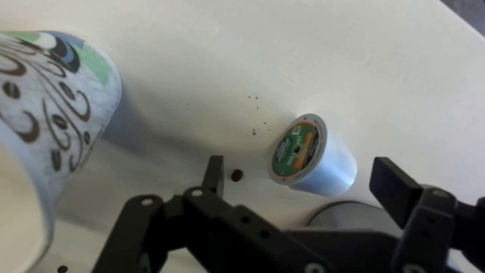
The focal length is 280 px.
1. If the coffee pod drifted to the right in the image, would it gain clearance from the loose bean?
yes
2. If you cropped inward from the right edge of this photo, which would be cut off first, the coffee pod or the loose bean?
the coffee pod
